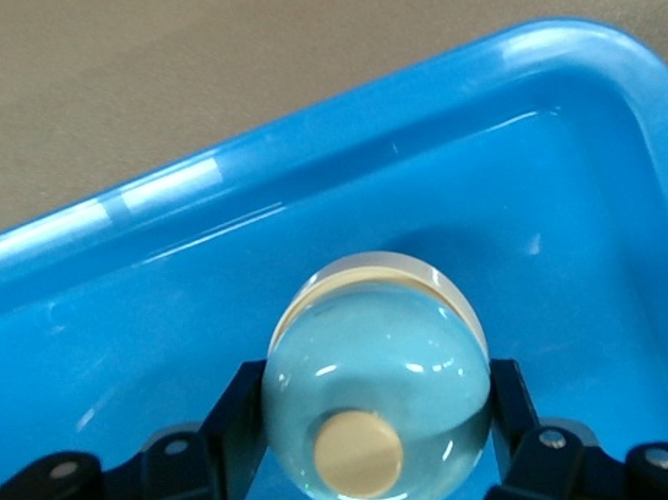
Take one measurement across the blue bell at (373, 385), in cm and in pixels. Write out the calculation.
Physical size ≈ 5.5 cm
Opposite edges: (262, 385), (490, 385)
Apparent size = 490 − 262 = 228 px
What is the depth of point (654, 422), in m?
0.187
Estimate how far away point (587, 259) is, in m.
0.181
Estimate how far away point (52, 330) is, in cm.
19.5
